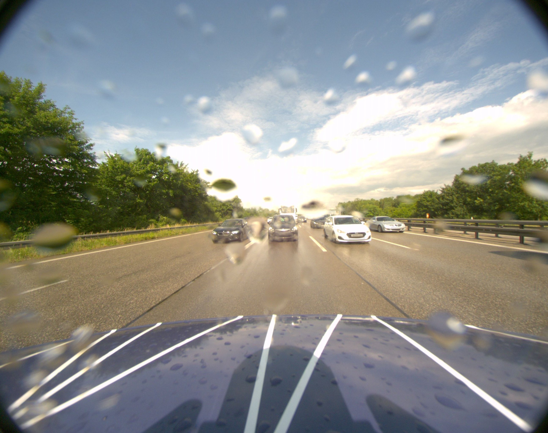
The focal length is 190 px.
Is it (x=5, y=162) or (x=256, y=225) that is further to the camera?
(x=256, y=225)

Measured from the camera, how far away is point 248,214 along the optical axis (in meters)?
66.4

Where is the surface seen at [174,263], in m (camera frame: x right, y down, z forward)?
(-3.68, 1.65, 7.04)

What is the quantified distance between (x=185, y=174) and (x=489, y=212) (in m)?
52.3

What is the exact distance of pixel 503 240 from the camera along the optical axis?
10.7 meters

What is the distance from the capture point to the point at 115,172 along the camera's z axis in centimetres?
1799

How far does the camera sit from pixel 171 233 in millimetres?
18110

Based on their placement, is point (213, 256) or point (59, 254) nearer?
point (213, 256)

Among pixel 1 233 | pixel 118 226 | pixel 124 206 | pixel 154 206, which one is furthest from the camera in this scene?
pixel 154 206

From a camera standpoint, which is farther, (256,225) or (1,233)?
(256,225)

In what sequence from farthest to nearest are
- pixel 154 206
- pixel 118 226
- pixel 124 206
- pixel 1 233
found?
1. pixel 154 206
2. pixel 124 206
3. pixel 118 226
4. pixel 1 233

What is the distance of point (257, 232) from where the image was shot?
1958 centimetres

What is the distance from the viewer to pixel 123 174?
1821 cm

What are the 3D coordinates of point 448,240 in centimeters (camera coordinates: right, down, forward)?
(974, 120, 1083)

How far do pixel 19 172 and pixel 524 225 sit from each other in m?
25.5

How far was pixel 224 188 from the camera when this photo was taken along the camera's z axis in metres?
50.9

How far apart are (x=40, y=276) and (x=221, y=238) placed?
6.52 m

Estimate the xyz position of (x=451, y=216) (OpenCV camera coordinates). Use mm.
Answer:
(36391, -461, 39769)

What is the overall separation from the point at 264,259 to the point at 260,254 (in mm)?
1154

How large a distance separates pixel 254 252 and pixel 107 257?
661 centimetres

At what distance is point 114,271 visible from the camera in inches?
244

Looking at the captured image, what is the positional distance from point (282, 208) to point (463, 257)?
84.7 feet

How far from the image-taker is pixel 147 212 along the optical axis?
22.7 meters
